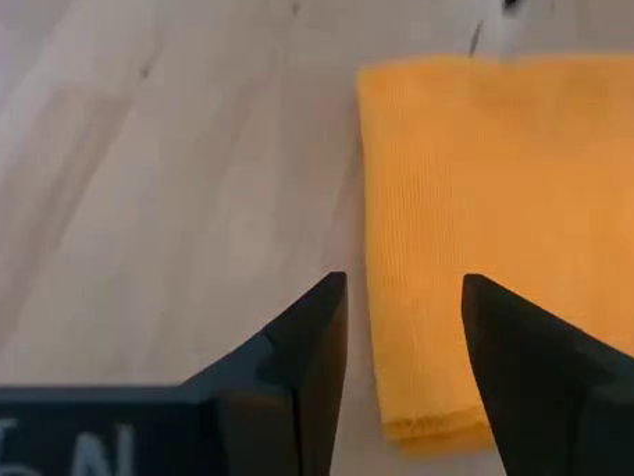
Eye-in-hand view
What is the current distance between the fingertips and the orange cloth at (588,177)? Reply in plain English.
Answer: The orange cloth lies roughly 5 inches from the fingertips.
